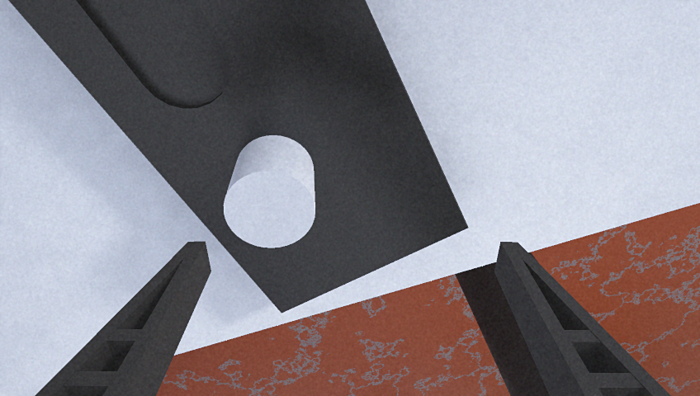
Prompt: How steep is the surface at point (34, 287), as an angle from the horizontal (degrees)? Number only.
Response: 0

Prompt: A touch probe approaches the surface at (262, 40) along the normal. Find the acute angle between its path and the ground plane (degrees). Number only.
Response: 90

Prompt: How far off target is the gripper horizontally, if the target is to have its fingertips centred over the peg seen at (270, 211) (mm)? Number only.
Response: 24

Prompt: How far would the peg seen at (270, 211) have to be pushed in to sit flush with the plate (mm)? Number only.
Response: 28

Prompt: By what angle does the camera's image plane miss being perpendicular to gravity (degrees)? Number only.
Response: 31

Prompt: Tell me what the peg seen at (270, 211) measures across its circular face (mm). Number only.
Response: 28

